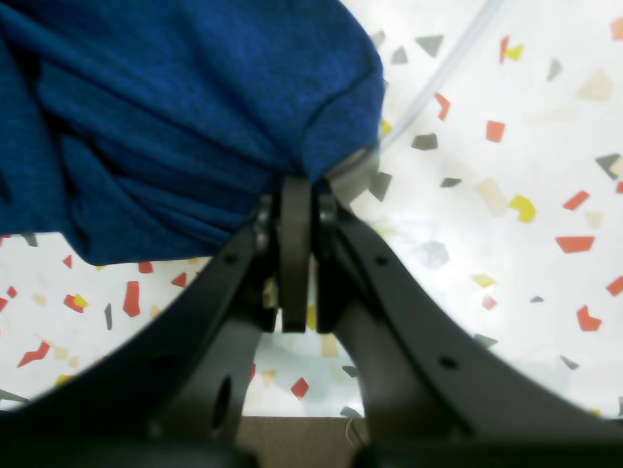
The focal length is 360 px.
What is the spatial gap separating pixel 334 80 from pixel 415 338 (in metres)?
0.089

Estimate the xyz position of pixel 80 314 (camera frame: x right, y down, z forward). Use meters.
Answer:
(-0.124, 0.043, 0.186)

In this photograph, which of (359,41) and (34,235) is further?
(34,235)

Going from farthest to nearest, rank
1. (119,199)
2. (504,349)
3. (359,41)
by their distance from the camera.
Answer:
(504,349) → (119,199) → (359,41)

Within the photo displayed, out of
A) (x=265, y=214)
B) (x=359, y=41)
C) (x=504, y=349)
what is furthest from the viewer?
(x=504, y=349)

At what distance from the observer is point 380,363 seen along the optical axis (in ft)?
0.237

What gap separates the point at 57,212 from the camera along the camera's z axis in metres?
0.141

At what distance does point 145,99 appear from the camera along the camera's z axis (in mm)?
128

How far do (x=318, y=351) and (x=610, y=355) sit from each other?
0.130 meters

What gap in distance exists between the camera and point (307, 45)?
0.392 feet

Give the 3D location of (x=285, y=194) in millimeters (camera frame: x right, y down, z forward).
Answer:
(-7, -11, 102)

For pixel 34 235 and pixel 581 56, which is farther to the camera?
pixel 34 235

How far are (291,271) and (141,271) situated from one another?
0.115 m

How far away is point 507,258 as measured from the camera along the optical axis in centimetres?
15.5

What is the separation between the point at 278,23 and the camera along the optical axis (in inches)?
4.83

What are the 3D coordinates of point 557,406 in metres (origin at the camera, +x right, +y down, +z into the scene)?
(0.035, 0.025, 0.051)

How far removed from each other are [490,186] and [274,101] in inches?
3.73

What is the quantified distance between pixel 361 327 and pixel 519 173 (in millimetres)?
108

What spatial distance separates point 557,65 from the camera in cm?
13.5

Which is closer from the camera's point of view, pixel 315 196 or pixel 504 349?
pixel 315 196

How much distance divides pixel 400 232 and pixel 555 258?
0.066 meters

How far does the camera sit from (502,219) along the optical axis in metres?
0.151

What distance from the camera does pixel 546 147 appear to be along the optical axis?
0.142m
